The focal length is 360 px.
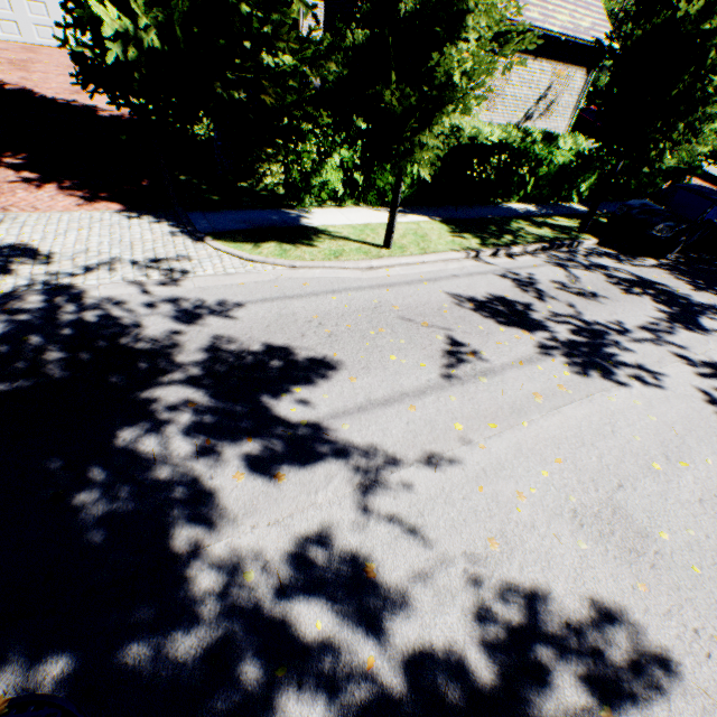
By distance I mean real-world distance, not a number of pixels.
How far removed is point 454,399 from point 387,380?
930mm

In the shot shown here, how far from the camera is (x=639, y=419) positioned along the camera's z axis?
4.99 meters

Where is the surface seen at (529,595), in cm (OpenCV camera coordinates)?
(147, 204, 309)

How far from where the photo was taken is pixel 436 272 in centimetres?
779

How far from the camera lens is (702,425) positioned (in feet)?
16.7

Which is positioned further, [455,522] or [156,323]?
[156,323]

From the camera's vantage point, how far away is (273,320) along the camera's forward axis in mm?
5594

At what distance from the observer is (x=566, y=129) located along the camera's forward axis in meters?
16.5

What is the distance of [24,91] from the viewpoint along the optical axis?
11953 millimetres

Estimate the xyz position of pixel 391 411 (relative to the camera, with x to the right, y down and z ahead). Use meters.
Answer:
(0.41, 0.67, 4.49)

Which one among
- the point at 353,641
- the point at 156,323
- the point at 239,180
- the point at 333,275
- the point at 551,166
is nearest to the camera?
the point at 353,641

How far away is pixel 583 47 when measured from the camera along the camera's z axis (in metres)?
13.9

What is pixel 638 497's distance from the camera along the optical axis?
400 cm

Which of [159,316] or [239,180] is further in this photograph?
[239,180]

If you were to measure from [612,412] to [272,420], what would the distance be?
4633 mm

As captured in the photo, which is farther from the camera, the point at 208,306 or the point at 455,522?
the point at 208,306

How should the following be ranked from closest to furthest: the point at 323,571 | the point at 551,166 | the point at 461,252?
the point at 323,571 < the point at 461,252 < the point at 551,166

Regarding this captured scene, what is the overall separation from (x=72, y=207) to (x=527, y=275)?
1019 cm

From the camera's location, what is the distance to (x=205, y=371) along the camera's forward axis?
4574mm

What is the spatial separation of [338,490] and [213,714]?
5.79ft

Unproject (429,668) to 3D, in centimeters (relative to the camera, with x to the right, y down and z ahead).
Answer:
(52, 227, 262)

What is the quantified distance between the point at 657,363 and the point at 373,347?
495 centimetres

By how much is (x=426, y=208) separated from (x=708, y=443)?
8685mm
